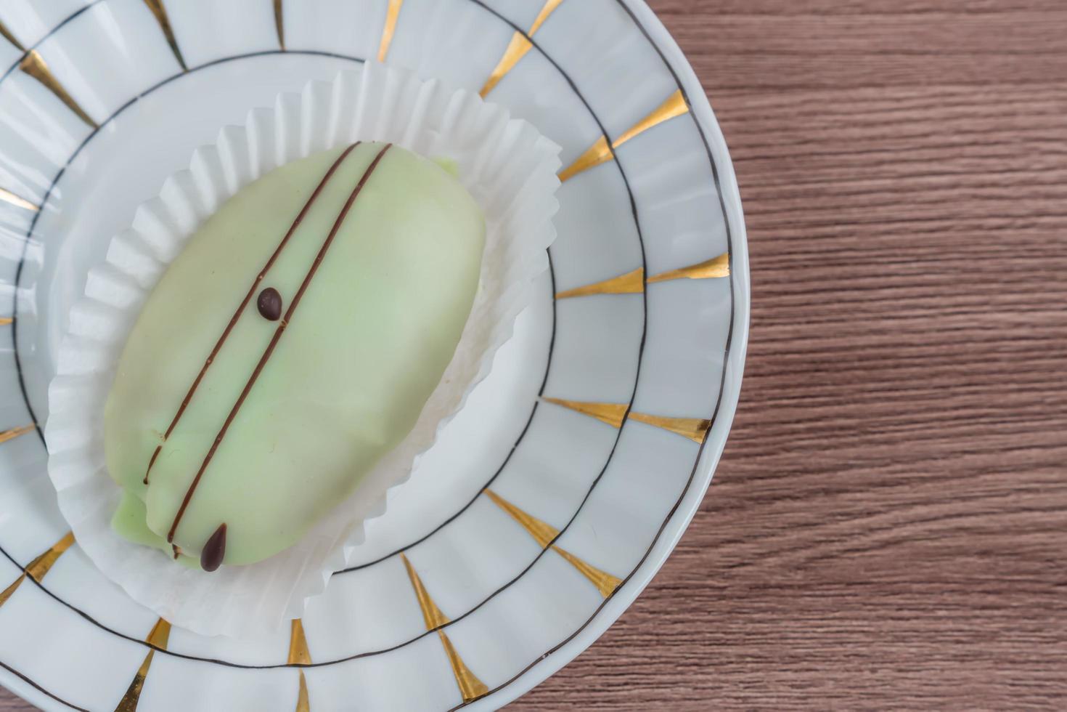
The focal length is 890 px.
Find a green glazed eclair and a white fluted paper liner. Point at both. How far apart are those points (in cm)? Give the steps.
Green glazed eclair: at (289, 352), depth ≈ 14.0 cm
White fluted paper liner: at (165, 229), depth ≈ 15.4 cm
Offset in the image plane ≈ 3.3 cm
Depth offset = 15.4 - 14.0 = 1.4 cm
Total distance = √(offset in the image plane² + depth offset²) = √(3.3² + 1.4²) = 3.6 cm
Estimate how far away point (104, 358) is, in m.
0.15
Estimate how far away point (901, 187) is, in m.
0.18
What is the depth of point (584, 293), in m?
0.16
